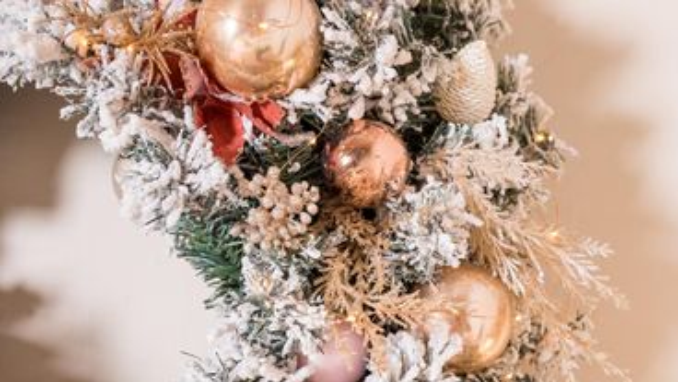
What depth does the camera see the red leaf decoration near (225, 111) at, in metres? A rough figure will do. Return JSON.
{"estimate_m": 0.83}

What is the longest measurement of the white glittered ball near (468, 85), in metres? A rough figure will do. Return JSON.
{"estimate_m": 0.06}

I'd like to know the width of the white glittered ball near (468, 85). Report lengths in metres. A rough figure will do. Return JSON.
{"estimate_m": 0.04}

Tell me if the rose gold bauble near (474, 314) would slide into a 0.094 meters opening without touching the sides. Return JSON.
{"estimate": true}

What's the distance to the gold dried twig near (365, 281) from the camera position, in metres? A rough figure will do. Return JSON.
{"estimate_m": 0.86}

